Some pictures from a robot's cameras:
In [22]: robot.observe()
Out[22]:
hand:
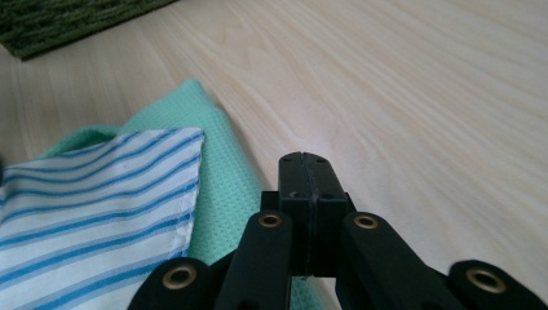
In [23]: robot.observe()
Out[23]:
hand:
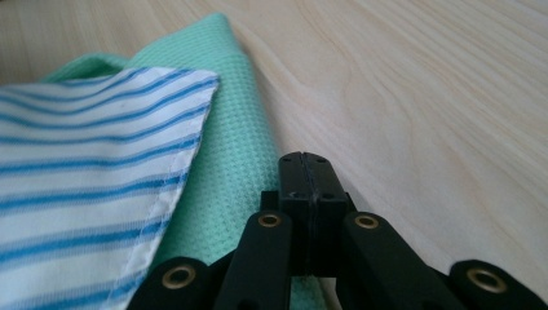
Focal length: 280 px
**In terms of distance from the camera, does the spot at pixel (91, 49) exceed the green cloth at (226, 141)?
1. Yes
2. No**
1

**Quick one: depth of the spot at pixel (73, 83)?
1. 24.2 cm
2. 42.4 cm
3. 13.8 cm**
3

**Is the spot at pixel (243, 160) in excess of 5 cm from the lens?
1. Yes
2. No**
1

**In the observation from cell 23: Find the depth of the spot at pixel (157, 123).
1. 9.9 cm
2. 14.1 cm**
1

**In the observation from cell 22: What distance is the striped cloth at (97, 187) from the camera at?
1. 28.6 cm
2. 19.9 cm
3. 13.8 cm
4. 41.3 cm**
3

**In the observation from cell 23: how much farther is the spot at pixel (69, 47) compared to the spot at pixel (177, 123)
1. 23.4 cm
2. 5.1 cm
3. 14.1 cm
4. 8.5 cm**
4

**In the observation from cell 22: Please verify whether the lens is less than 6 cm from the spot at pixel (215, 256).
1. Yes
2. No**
2

